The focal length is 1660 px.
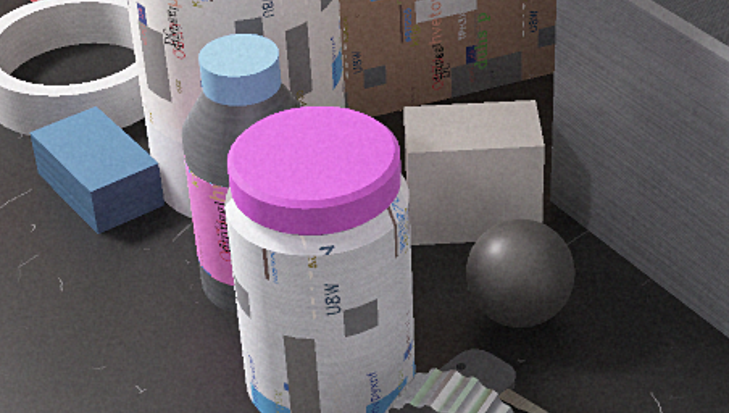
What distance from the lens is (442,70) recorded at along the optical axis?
780 millimetres

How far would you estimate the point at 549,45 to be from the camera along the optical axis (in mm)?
794

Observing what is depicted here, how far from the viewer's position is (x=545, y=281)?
63.3cm

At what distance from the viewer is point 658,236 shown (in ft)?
2.179

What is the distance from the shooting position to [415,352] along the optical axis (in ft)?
2.134

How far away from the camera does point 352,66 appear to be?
2.496 feet

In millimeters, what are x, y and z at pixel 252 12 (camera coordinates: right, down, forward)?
(-44, -76, 656)

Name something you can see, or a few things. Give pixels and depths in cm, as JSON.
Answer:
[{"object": "ball", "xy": [520, 273], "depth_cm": 63.1}, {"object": "block", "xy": [471, 168], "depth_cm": 68.1}, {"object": "key", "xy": [505, 384], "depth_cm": 62.8}]

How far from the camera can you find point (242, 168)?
0.565 metres

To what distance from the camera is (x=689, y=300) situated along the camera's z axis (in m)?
0.663
